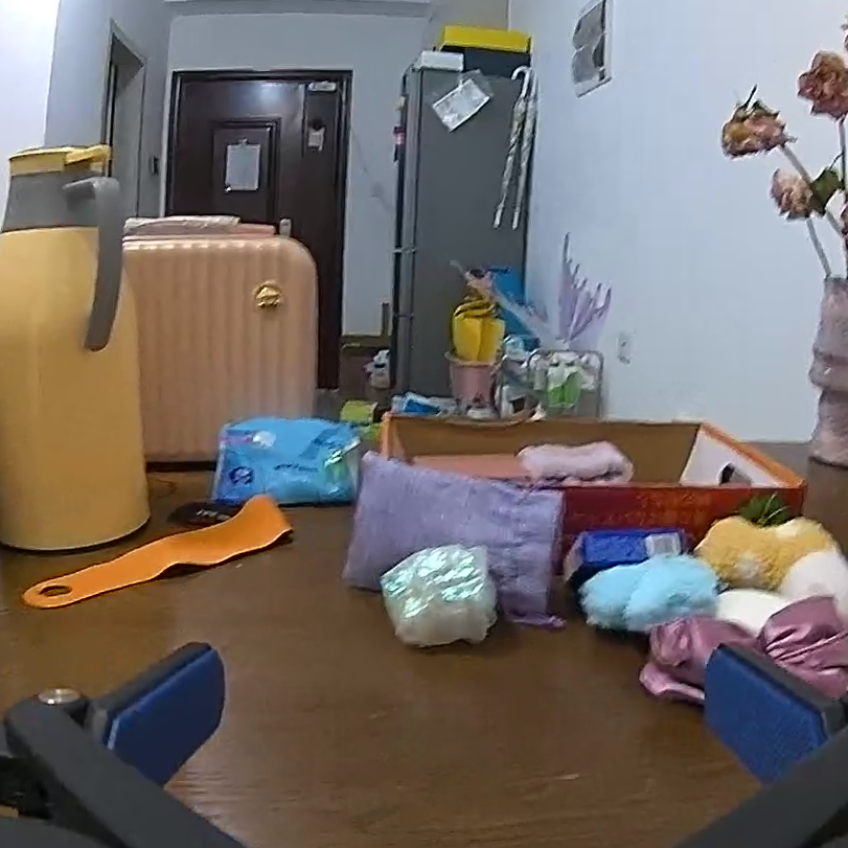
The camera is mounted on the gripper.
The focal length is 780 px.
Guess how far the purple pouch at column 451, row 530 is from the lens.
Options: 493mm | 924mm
493mm
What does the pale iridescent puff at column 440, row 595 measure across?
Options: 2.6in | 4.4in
2.6in
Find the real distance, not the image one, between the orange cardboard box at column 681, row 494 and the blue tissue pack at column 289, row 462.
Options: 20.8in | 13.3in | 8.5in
13.3in
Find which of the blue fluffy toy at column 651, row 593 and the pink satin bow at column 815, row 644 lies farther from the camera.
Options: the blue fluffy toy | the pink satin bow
the blue fluffy toy
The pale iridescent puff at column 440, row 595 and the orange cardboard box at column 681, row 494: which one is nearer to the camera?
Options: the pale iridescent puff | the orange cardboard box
the pale iridescent puff
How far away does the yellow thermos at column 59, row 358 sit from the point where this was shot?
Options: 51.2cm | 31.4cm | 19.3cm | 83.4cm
51.2cm
